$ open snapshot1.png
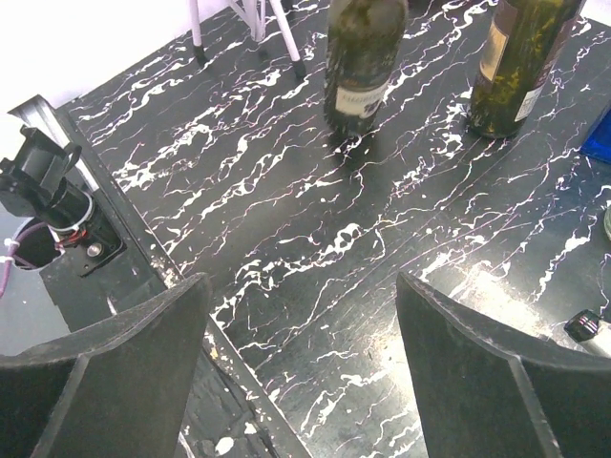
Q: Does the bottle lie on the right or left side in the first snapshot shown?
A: Right
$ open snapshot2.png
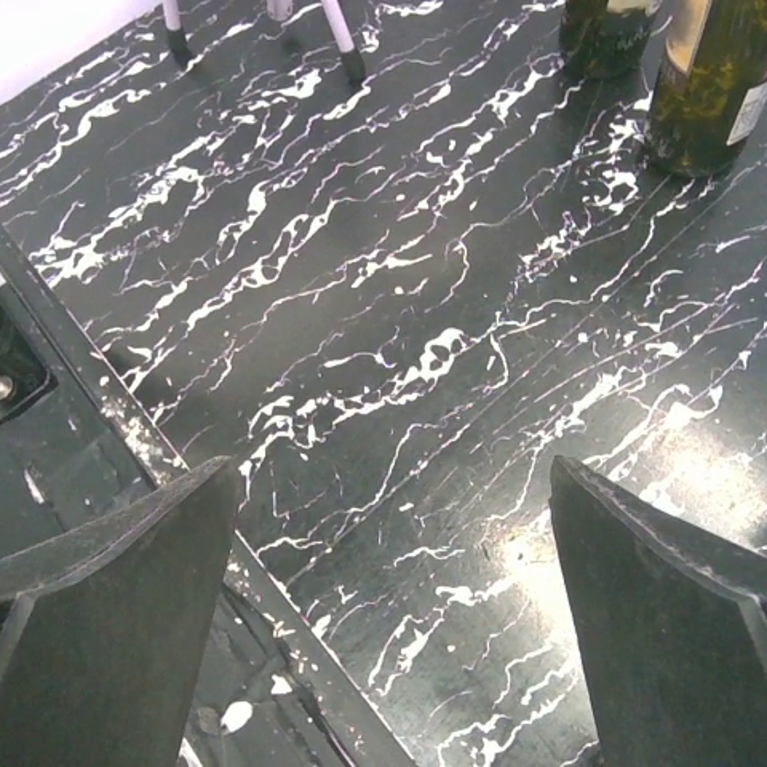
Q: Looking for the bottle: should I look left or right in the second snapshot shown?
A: Right
